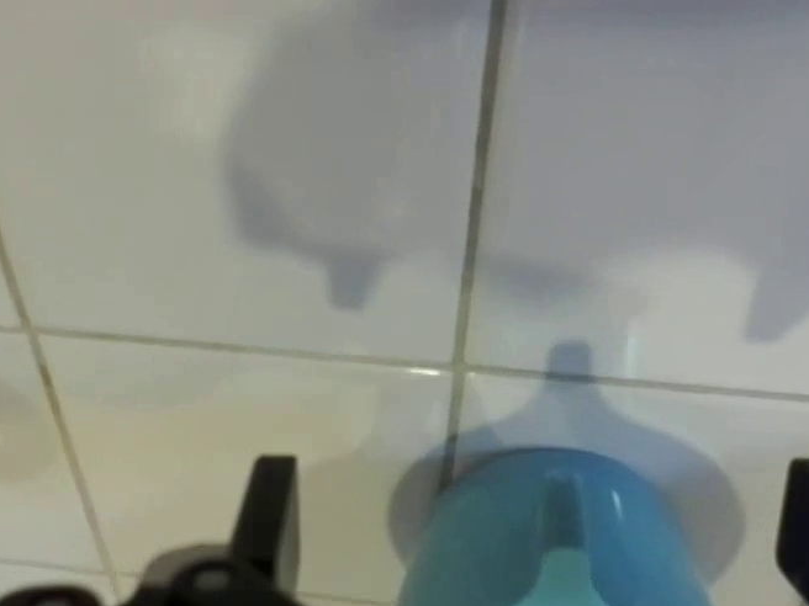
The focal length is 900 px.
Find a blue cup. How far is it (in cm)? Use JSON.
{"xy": [554, 604], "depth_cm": 18.3}
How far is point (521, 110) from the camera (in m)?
0.176
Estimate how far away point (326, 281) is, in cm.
21.1
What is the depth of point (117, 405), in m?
0.250
